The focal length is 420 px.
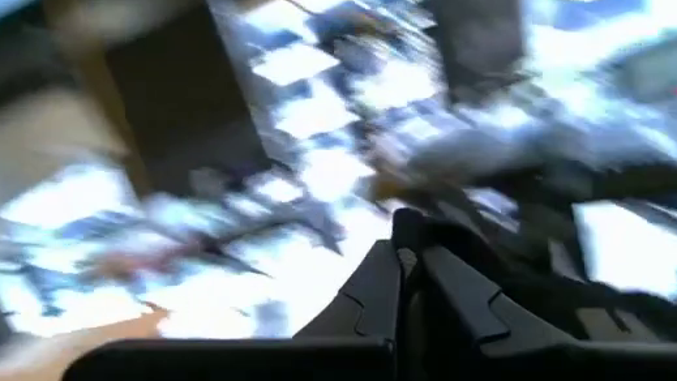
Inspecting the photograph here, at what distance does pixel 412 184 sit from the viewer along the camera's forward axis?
1.06 m

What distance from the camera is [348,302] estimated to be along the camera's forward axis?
0.234 feet

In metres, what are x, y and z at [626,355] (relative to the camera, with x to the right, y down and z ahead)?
(0.023, 0.013, 0.033)

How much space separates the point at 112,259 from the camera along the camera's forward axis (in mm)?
2310

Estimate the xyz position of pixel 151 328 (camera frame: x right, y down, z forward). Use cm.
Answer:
(-56.0, 41.4, 128.9)

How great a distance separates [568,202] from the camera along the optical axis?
0.87 metres

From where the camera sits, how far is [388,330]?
0.06 meters

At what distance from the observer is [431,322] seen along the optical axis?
80 millimetres

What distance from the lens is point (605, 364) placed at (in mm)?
33

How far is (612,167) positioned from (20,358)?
5.985 feet

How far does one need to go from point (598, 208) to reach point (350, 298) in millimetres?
961

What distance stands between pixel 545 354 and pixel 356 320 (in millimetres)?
31

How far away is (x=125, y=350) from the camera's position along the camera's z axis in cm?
3.8

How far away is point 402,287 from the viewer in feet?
0.26

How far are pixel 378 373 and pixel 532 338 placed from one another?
1.24 inches

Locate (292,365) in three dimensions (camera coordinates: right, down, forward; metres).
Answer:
(-0.004, 0.014, 0.035)

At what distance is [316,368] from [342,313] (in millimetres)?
34
